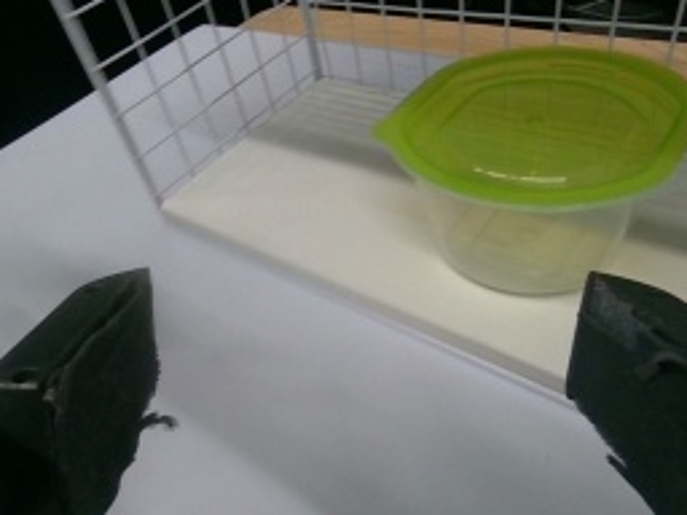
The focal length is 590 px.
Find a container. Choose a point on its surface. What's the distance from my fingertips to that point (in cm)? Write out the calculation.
Where the fingertips would meet: pixel (351, 315), depth ~ 11.2 cm
Container: pixel (546, 132), depth ~ 21.3 cm
Forward = object depth - fingertip depth = 21.3 - 11.2 = 10.1 cm
Right of the fingertips ~ 7.9 cm
Down from the fingertips ~ -6.1 cm
Straight-line distance = sqrt(forward**2 + right**2 + down**2) = sqrt(10.1**2 + 7.9**2 + (-6.1)**2) = 14.2 cm
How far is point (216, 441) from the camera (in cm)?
23.4
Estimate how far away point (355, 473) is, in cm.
21.2
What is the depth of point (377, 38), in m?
0.467
